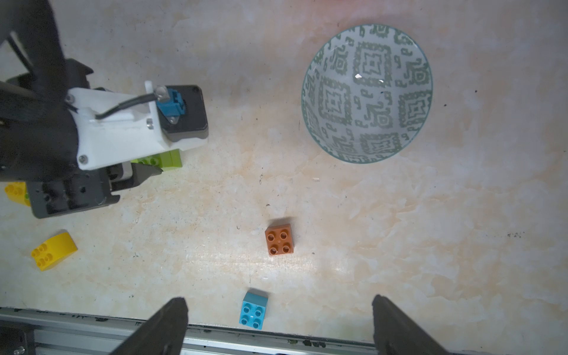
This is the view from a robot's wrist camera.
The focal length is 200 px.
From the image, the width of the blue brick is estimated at 3.2 centimetres.
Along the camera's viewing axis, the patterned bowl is 21.5 centimetres out.
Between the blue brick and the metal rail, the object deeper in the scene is the metal rail.
